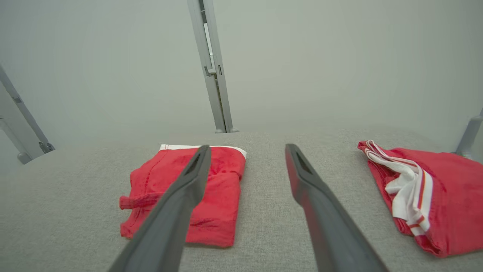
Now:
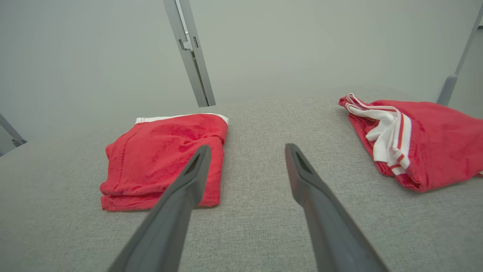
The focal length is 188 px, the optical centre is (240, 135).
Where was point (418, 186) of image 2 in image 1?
[437, 251]
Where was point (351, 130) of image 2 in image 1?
[370, 177]
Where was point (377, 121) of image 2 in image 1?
[397, 173]
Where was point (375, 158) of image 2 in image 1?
[394, 214]
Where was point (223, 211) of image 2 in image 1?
[237, 254]
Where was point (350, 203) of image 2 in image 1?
hidden
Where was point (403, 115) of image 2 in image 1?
[424, 172]
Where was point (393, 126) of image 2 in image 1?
[414, 183]
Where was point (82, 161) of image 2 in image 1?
[104, 179]
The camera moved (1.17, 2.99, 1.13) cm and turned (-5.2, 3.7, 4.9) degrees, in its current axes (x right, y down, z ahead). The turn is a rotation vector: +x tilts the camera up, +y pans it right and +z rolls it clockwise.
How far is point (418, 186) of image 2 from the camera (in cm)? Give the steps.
Match in image 1: (437, 251)
Lens distortion: too large to triangulate
Depth by eye ≈ 18.3 cm
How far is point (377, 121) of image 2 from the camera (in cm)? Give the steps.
Match in image 1: (397, 173)
Lens distortion: small
Without the rotation = (397, 173) rotated by (5.2, -3.7, -4.9) degrees = (378, 142)
Disparity in y = 142 − 121 = 21 px
Pixels from centre = 142 − 135 = 7 px
Depth = (focal length × move down − pixels from centre × move ahead) / disparity = (188 × 2.99 − 7 × 1.13) / 21 = (562.12 − 7.91) / 21 = 554.21 / 21 = 26.4 cm
